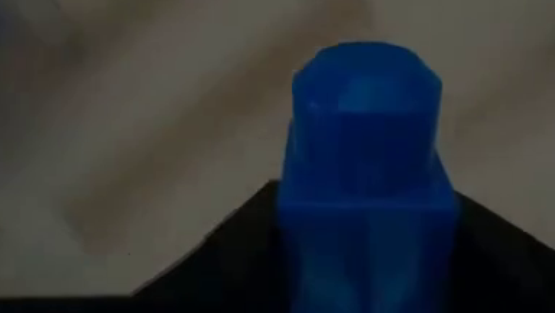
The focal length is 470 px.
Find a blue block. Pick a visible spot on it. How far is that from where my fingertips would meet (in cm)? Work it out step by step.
Where the fingertips would meet: pixel (362, 208), depth ≈ 11.0 cm
Blue block: pixel (367, 195), depth ≈ 8.0 cm
Ahead = object depth - fingertip depth = 8.0 - 11.0 = -3.0 cm
Right of the fingertips ≈ -0.2 cm
Down from the fingertips ≈ -0.7 cm
Total distance = √(ahead² + right² + down²) = √((-3.0)² + (-0.2)² + (-0.7)²) = 3.1 cm
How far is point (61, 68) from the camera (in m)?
0.24
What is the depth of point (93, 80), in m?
0.24
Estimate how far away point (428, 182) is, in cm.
8.4
